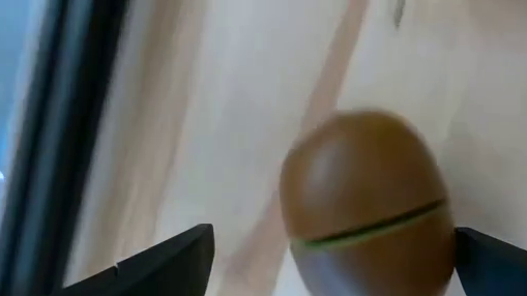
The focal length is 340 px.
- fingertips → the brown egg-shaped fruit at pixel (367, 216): 2.1 centimeters
